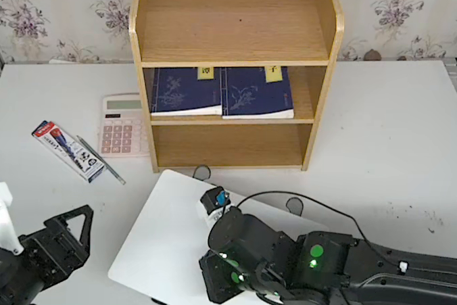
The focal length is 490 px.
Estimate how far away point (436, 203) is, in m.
0.98
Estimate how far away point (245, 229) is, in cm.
56.9
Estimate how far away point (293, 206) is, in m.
0.84
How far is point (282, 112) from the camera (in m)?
0.89
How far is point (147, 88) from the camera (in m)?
0.83
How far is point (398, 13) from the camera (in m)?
1.19
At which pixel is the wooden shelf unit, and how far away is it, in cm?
(236, 36), 82.5 cm
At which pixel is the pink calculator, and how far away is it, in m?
(124, 132), 1.076 m
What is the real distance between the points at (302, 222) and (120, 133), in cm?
44.6
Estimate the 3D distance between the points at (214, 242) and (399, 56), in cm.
87.3
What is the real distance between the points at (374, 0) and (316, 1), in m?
0.34
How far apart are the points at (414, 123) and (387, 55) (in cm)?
21.5
